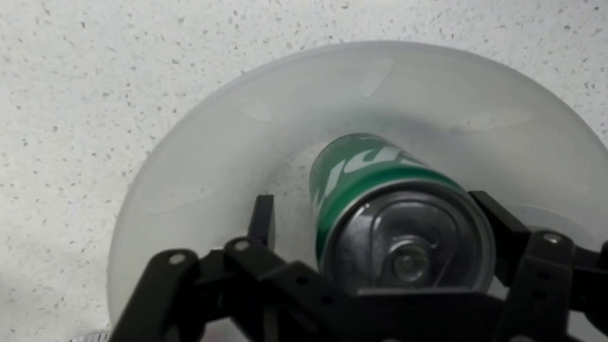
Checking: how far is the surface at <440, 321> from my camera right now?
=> Around 8.8cm
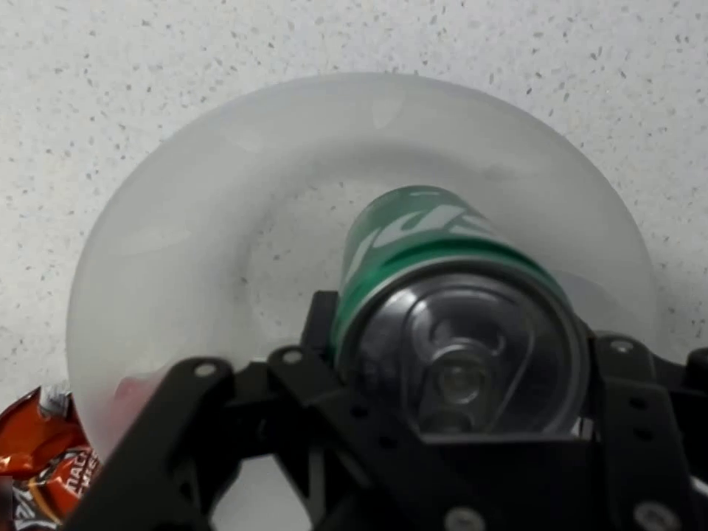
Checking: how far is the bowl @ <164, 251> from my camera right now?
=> Around 23.0cm
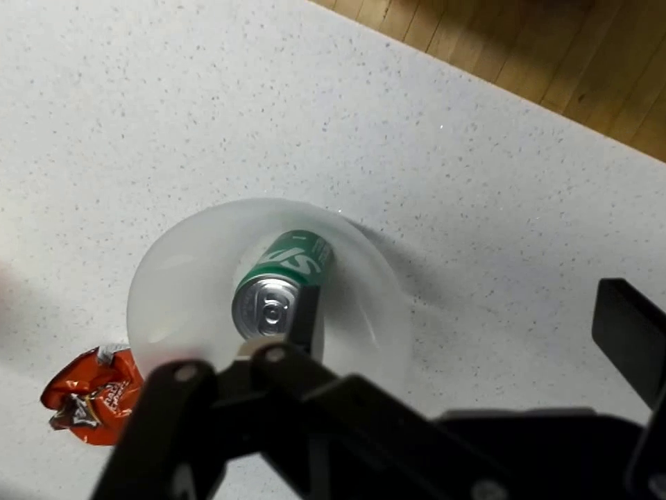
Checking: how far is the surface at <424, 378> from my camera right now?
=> Around 45.2cm
